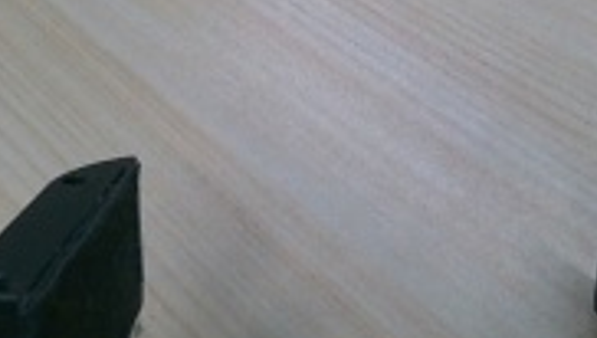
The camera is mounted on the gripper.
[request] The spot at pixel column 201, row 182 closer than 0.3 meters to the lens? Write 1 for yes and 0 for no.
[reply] 1
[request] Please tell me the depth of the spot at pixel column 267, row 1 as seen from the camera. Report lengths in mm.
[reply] 150 millimeters
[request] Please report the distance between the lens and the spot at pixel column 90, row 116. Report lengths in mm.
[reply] 144 millimeters
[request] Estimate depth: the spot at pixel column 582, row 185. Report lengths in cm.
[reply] 11.7 centimeters
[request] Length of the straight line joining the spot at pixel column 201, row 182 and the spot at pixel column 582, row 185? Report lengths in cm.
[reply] 6.6 centimeters
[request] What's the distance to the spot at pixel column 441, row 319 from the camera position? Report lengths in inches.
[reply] 4.4 inches
